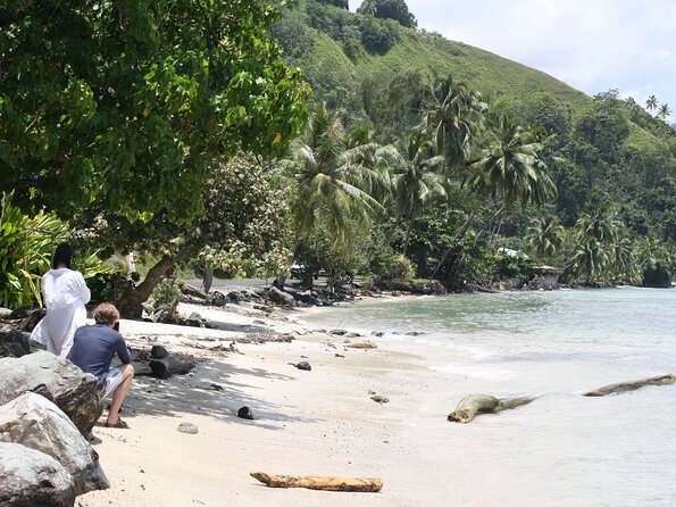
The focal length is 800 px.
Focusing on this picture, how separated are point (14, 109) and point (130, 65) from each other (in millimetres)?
1360

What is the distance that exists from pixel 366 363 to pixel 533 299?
41252 millimetres

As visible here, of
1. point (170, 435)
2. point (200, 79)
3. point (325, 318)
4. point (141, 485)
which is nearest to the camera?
point (141, 485)

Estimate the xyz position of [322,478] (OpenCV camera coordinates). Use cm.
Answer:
(-13, 178, 636)

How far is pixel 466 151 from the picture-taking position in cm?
6201

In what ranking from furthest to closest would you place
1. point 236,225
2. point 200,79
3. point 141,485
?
point 236,225 > point 200,79 > point 141,485

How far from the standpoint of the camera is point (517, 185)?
197ft

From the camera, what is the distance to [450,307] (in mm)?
41400

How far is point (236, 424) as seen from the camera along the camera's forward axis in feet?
27.8

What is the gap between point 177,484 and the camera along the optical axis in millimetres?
5601

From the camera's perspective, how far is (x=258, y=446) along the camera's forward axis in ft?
24.9

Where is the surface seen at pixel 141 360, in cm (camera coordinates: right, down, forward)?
(-284, 155, 1154)

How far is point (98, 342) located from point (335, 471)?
7.81 ft

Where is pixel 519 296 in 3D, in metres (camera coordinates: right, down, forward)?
(13.77, 3.23, 60.65)

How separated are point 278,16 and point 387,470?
6109 millimetres

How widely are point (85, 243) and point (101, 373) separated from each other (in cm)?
1126

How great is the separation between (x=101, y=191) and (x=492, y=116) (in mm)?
60864

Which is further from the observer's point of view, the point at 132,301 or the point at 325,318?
the point at 325,318

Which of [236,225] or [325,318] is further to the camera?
[325,318]

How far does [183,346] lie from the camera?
14840mm

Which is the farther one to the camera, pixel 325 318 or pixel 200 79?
pixel 325 318

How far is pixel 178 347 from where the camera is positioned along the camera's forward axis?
14535 mm

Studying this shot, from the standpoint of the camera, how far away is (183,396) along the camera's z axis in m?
9.48
